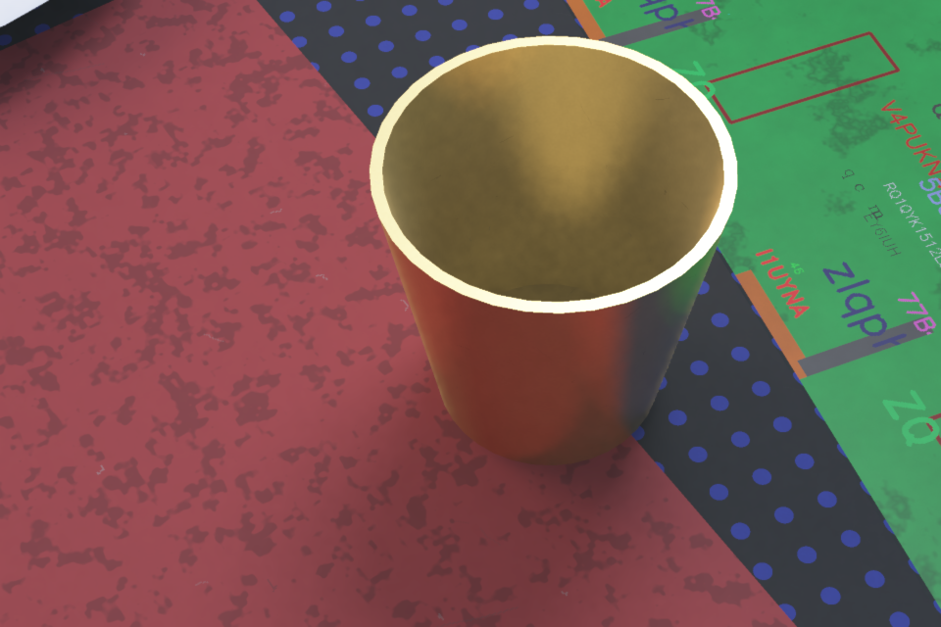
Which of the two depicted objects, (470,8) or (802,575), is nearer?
(802,575)

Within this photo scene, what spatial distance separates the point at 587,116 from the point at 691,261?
7.1 cm

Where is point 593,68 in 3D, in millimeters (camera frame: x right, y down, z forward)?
(31, -62, 444)

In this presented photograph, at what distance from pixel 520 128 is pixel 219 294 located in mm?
106

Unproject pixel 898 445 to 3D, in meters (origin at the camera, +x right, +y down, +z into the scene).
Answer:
(0.321, 0.099, 1.314)

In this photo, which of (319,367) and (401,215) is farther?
(319,367)

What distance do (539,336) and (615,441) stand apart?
74mm

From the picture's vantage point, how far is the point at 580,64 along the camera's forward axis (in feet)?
1.46

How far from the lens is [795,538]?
1.488ft

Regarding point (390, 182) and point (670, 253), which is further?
point (670, 253)

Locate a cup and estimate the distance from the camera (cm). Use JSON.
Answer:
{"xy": [552, 220], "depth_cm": 48.2}

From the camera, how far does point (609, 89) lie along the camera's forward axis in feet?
1.47

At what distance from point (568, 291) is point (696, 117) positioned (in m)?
0.08

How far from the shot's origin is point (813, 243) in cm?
143.1

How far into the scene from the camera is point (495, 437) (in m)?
0.46

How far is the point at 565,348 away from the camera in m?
0.41

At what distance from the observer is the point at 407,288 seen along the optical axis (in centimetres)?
42.4

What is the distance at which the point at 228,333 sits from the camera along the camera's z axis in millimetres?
496
